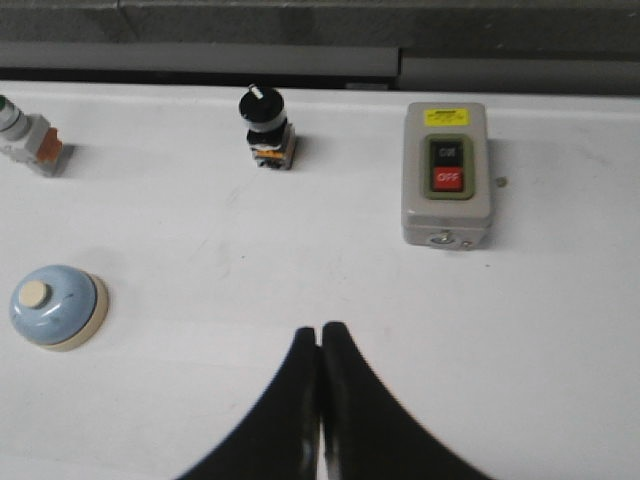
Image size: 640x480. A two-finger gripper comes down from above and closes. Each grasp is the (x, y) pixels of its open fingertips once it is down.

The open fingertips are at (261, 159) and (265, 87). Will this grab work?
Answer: Yes

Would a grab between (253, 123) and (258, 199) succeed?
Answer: No

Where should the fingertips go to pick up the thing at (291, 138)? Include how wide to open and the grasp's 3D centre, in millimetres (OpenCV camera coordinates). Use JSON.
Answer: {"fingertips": [[229, 126], [301, 122]], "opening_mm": 56, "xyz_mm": [-40, -81, 382]}

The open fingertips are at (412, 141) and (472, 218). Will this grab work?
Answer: No

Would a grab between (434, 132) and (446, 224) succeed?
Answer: No

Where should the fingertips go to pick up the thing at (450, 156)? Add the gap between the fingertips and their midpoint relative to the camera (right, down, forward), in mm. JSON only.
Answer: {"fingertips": [[386, 177], [496, 179]], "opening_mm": 79, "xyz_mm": [92, -37, 368]}

